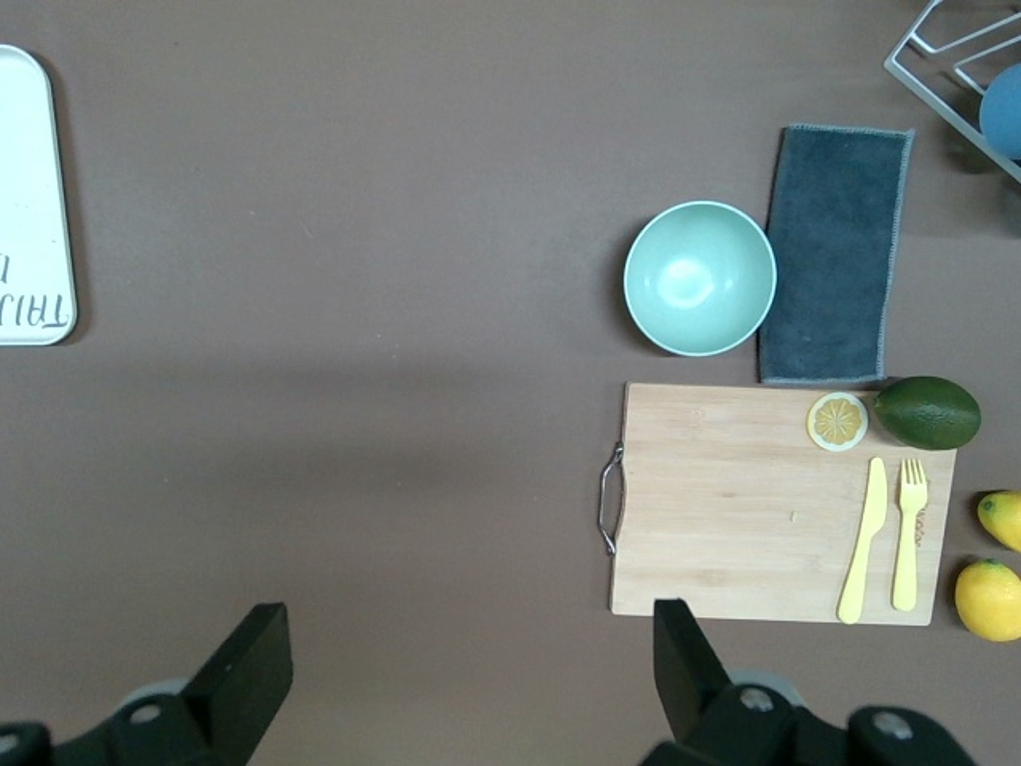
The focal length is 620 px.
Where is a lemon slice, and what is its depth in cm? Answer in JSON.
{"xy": [838, 418], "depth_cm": 59.2}
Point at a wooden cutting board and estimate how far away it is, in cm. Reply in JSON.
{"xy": [739, 514], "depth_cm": 60.8}
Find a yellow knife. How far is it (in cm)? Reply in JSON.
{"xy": [873, 517], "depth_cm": 60.8}
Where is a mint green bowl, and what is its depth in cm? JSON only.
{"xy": [699, 270], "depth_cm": 57.3}
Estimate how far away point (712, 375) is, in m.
0.599
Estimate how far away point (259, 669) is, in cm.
13.1
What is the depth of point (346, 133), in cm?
56.5
